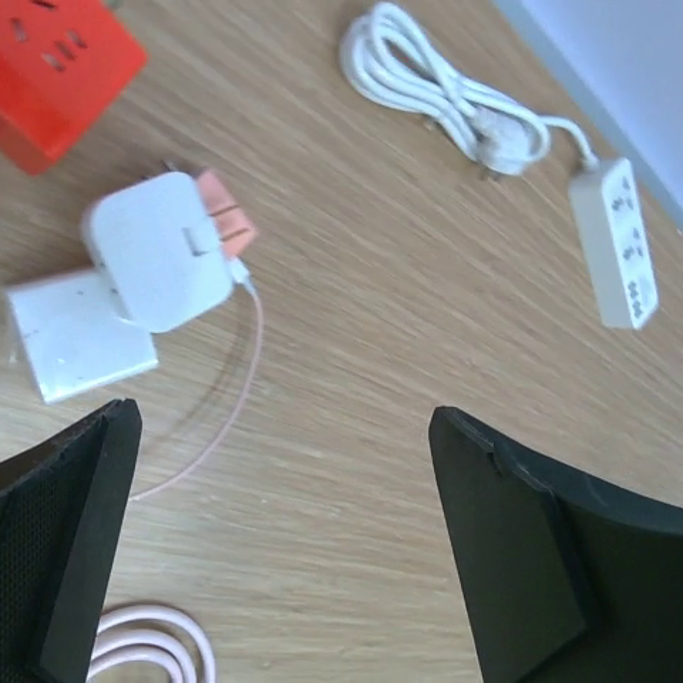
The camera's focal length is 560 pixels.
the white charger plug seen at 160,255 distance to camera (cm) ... 24.9
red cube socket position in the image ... 26,64
